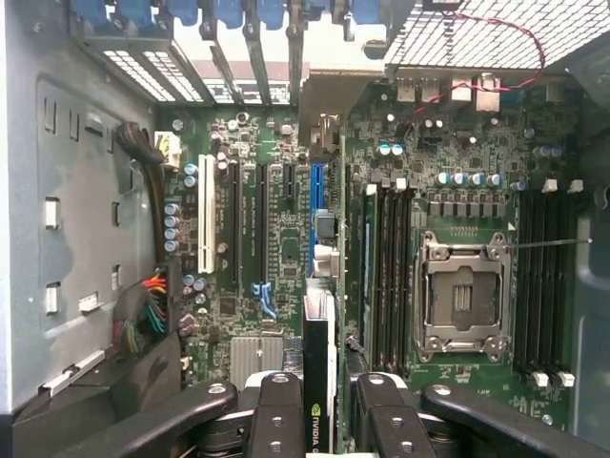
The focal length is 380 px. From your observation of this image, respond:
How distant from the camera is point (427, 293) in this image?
0.287 m

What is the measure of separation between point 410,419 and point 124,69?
221 millimetres

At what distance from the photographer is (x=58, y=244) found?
17.1 cm

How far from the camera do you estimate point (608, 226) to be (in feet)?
0.882

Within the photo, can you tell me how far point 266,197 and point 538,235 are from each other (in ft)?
0.698

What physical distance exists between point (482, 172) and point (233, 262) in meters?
0.205

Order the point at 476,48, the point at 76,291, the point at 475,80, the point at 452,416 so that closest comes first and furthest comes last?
the point at 452,416 < the point at 76,291 < the point at 476,48 < the point at 475,80

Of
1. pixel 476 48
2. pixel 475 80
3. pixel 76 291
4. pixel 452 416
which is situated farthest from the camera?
pixel 475 80

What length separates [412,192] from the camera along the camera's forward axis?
274mm

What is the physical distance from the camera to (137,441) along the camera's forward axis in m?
0.076

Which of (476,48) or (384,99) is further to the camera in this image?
(384,99)

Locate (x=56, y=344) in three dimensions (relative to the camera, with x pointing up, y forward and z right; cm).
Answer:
(-5.1, 17.0, -11.3)

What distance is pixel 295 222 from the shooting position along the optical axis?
28.8 centimetres

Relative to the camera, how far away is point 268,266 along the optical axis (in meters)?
0.288

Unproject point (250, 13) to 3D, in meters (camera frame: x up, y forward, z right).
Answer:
(0.099, 0.169, -0.024)

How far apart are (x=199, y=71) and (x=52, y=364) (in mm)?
169

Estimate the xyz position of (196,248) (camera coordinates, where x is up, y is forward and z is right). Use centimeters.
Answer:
(-1.2, 28.6, -8.2)

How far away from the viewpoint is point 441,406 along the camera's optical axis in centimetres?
9.3

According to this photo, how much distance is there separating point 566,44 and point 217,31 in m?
0.195

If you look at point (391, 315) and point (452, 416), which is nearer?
point (452, 416)

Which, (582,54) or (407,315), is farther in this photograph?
(407,315)

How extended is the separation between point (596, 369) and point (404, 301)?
14.9 cm

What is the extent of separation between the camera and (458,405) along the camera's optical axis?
0.092 metres
